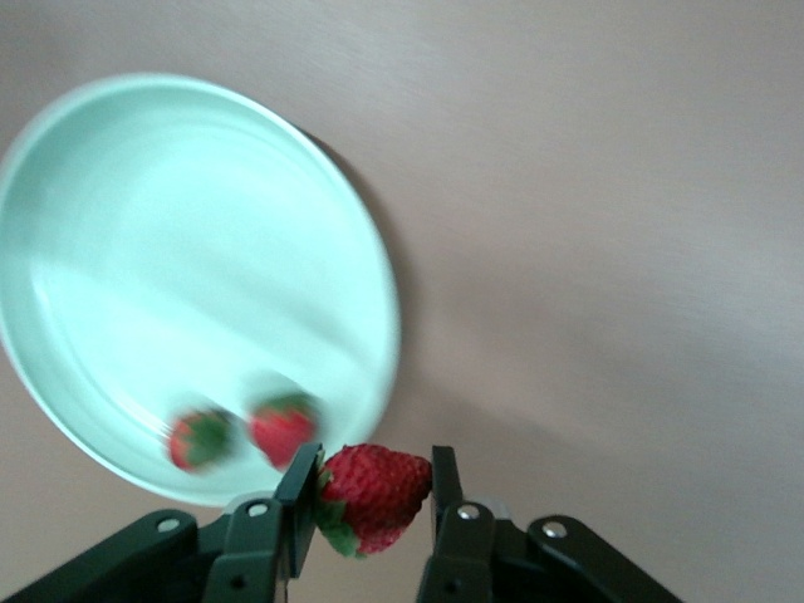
Could you tell me the width of the strawberry? Round it.
Answer:
0.03 m
please estimate depth for the mint plate
Round it.
Answer:
0.23 m
